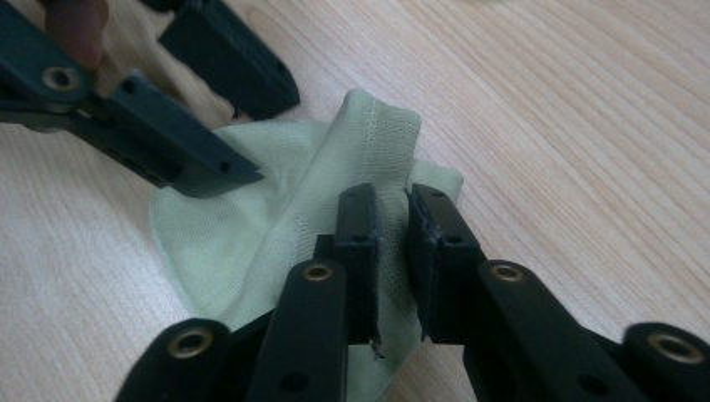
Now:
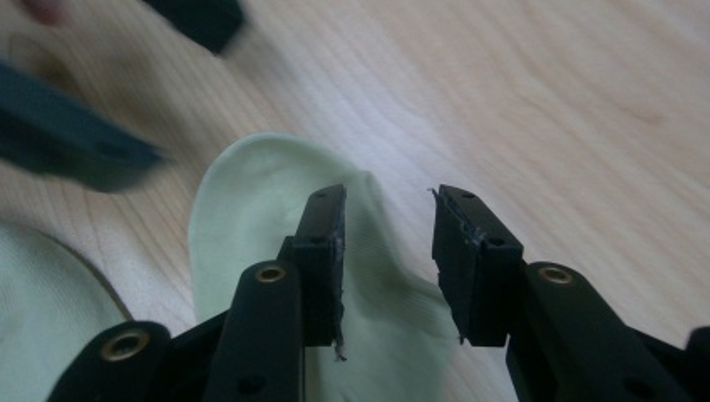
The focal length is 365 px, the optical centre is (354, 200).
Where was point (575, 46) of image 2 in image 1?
out of view
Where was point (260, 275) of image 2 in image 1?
on the gripper
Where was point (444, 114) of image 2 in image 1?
out of view
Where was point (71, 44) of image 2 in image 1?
out of view
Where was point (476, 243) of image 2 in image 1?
on the gripper
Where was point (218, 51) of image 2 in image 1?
moved
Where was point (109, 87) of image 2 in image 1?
out of view
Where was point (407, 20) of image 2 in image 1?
out of view
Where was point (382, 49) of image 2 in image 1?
out of view
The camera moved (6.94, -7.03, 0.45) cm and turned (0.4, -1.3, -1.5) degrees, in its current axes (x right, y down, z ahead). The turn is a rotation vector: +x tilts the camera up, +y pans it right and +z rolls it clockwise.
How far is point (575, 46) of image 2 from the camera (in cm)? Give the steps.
Same point in image 1: out of view, so can't triangulate
Estimated depth ≈ 18.5 cm
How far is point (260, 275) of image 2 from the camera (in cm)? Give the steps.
Same point in image 1: it moves with the camera, so can't triangulate
Estimated depth ≈ 7.0 cm
